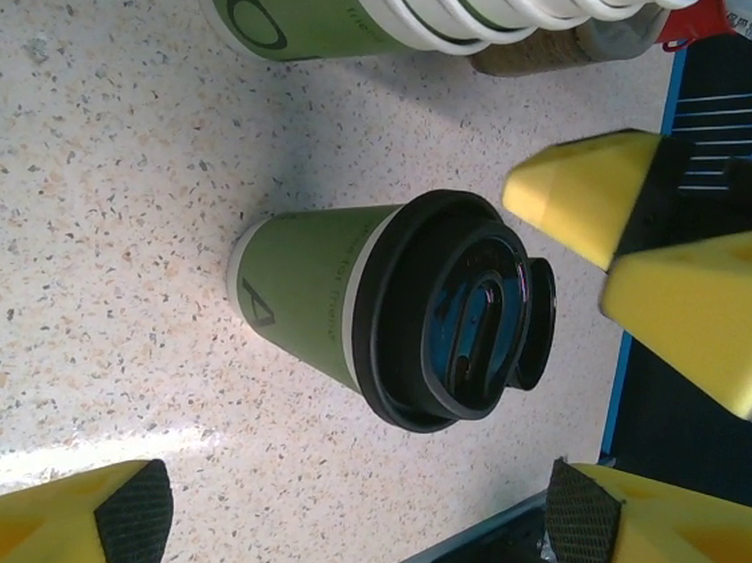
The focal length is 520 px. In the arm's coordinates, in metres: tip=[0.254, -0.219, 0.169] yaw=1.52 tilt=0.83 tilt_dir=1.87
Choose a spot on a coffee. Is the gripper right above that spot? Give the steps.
Coffee: pixel (378, 311)
Where the gripper would land: (71, 324)
Error right in the image ≈ 0.055 m
Error up in the image ≈ 0.015 m
Image right, in the arm's axes = (cos(yaw), sin(yaw)) = (cos(1.52), sin(1.52)) = (0.051, 0.999)
Image up, in the arm's axes = (-sin(yaw), cos(yaw)) = (-0.999, 0.051)
Move = error right · image right + error up · image up = 0.055 · (0.051, 0.999) + 0.015 · (-0.999, 0.051) = (-0.012, 0.056) m
Goal = tip + move = (0.254, -0.219) + (-0.012, 0.056) = (0.242, -0.163) m
Distance to move = √((-0.012)² + 0.056²) = 0.057 m
Lined up (within 0.02 m)? 0.057 ≥ 0.02, so no
